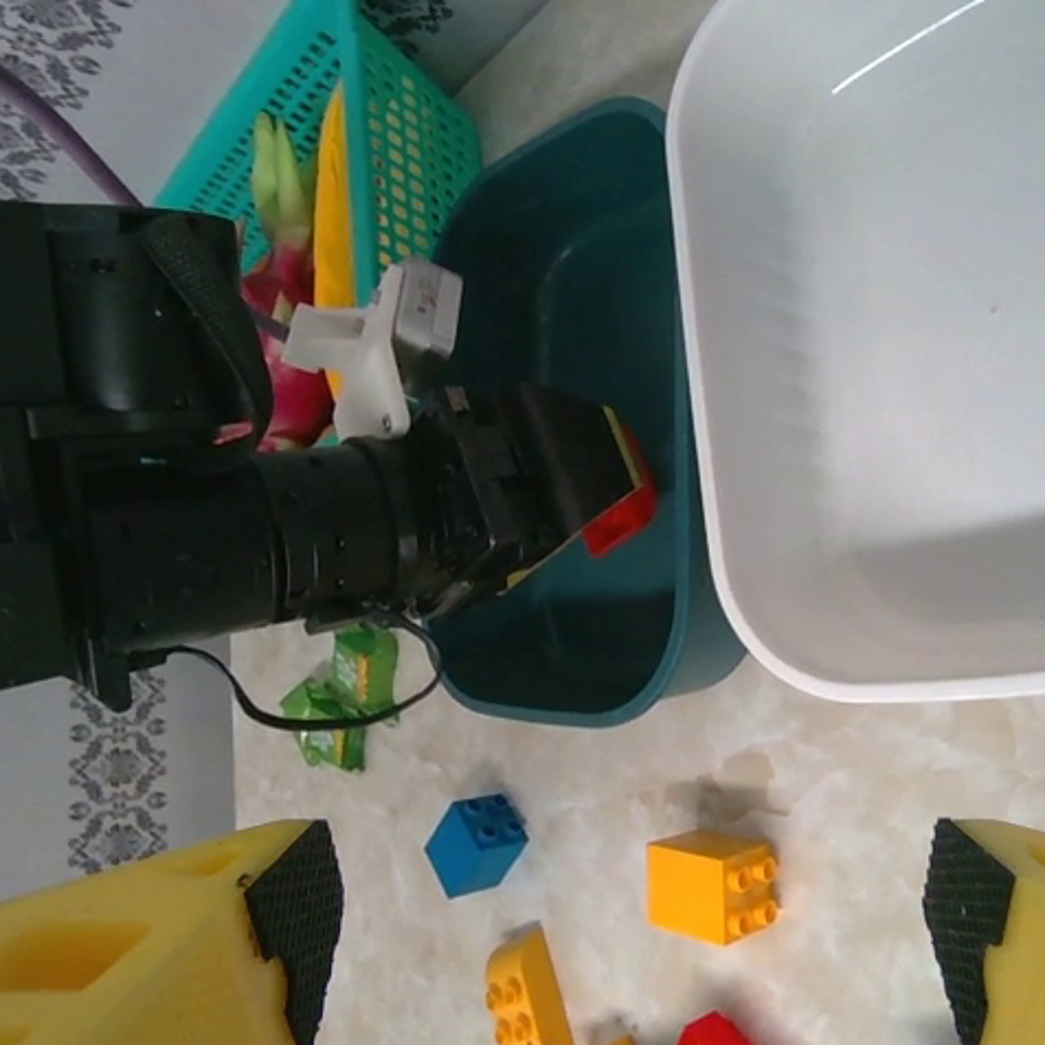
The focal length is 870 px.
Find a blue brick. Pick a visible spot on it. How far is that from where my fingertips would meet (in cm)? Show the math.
Where the fingertips would meet: at (636, 862), depth ≈ 9.3 cm
Blue brick: at (477, 844), depth ≈ 42.3 cm
Ahead = object depth − fingertip depth = 42.3 − 9.3 = 33.0 cm
Right of the fingertips ≈ -7.6 cm
Down from the fingertips ≈ 11.6 cm
Straight-line distance = √(ahead² + right² + down²) = √(33.0² + (-7.6)² + 11.6²) = 35.8 cm
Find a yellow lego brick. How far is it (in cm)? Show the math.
Pixel: (710, 879)
Edge pixels: (648, 888), (773, 888)
Span in pixels = 773 − 648 = 125 px
Physical span ≈ 4.9 cm
Depth = focal length × physical span ÷ span in pixels = 870 × 4.9 ÷ 125 = 34.1 cm
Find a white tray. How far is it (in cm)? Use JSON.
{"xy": [1008, 374], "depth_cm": 28.5}
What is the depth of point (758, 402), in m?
0.312
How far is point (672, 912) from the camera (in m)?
0.332
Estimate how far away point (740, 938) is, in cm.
32.0
